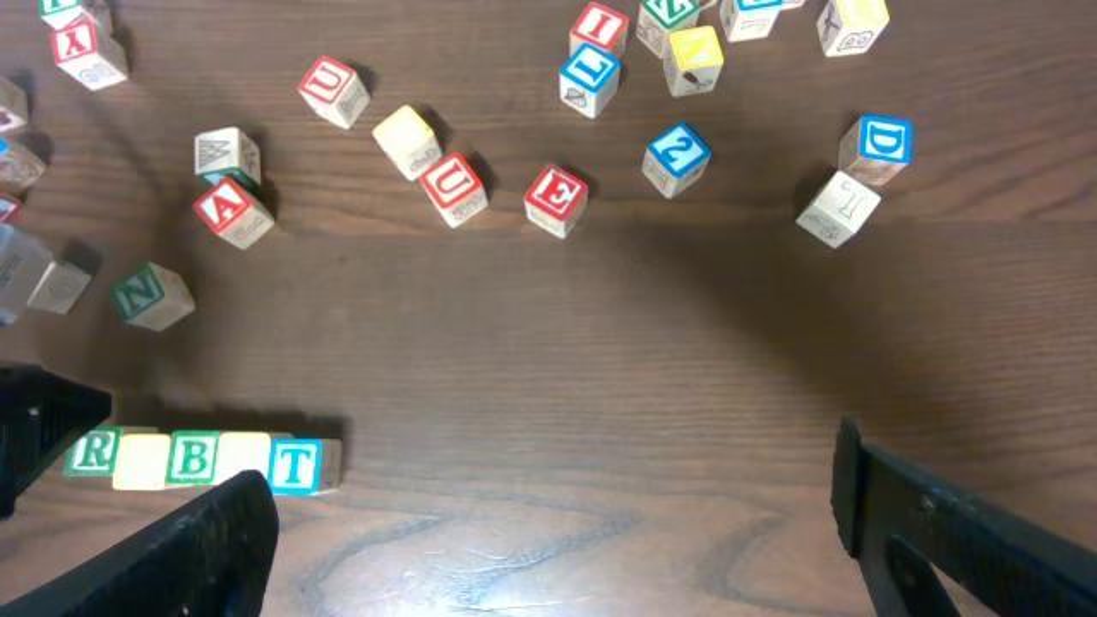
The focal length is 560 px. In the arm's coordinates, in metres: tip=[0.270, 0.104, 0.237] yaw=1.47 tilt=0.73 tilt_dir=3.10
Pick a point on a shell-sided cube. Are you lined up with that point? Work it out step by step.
Shell-sided cube: pixel (405, 137)
Spot straight below the gripper: (568, 486)
Offset right in the image ≈ -0.103 m
Offset up in the image ≈ 0.213 m
Image right, in the arm's axes = (cos(yaw), sin(yaw)) = (cos(1.47), sin(1.47)) = (0.101, 0.995)
Image up, in the arm's axes = (-sin(yaw), cos(yaw)) = (-0.995, 0.101)
Move = offset right · image right + offset up · image up = -0.103 · (0.101, 0.995) + 0.213 · (-0.995, 0.101) = (-0.222, -0.081) m
Target = tip + move = (0.270, 0.104) + (-0.222, -0.081) = (0.048, 0.023) m
Length of the move = √((-0.222)² + (-0.081)²) = 0.236 m
Lined up (within 0.02 m)? 0.236 ≥ 0.02, so no
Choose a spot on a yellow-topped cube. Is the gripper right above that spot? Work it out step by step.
Yellow-topped cube: pixel (691, 62)
Spot straight below the gripper: (568, 486)
Offset right in the image ≈ 0.083 m
Offset up in the image ≈ 0.264 m
Image right, in the arm's axes = (cos(yaw), sin(yaw)) = (cos(1.47), sin(1.47)) = (0.101, 0.995)
Image up, in the arm's axes = (-sin(yaw), cos(yaw)) = (-0.995, 0.101)
Move = offset right · image right + offset up · image up = 0.083 · (0.101, 0.995) + 0.264 · (-0.995, 0.101) = (-0.254, 0.109) m
Target = tip + move = (0.270, 0.104) + (-0.254, 0.109) = (0.016, 0.213) m
Length of the move = √((-0.254)² + 0.109²) = 0.276 m
Lined up (within 0.02 m)? 0.276 ≥ 0.02, so no
